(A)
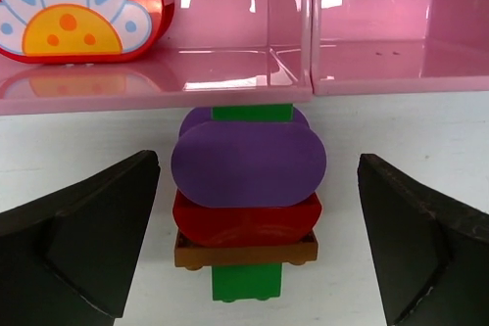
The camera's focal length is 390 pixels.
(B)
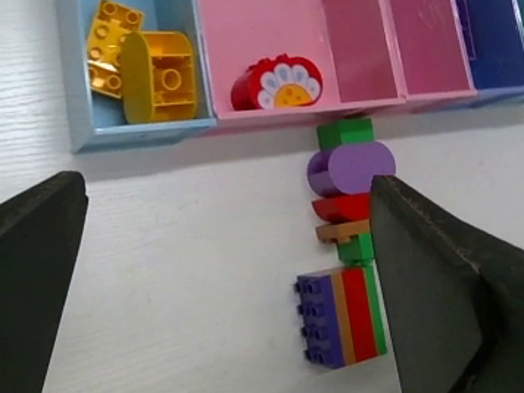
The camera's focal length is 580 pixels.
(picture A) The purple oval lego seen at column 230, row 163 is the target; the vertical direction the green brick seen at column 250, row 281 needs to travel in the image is up.
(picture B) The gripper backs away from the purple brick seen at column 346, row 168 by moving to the left.
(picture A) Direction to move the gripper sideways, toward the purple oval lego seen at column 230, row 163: left.
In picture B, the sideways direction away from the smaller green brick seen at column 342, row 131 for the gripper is left.
